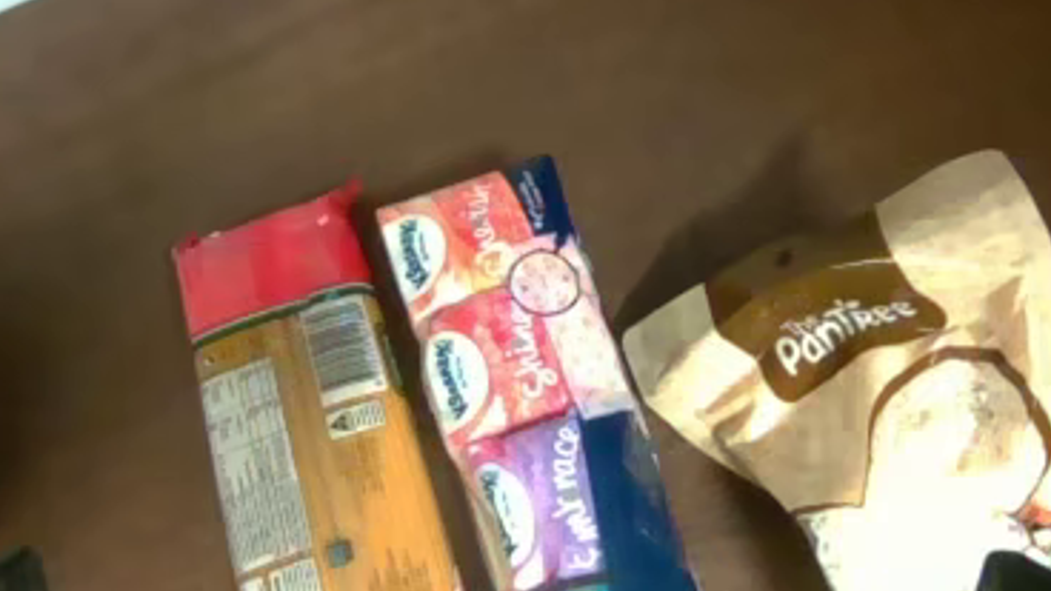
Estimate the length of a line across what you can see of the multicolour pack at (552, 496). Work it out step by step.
Physical span ~ 6.3 cm
Endpoints: (480, 522), (656, 461)
Span in pixels = sqrt((656 - 480)**2 + (522 - 461)**2) = 186 px
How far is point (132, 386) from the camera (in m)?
0.422
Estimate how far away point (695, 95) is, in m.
0.436
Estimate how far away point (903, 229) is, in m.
0.312
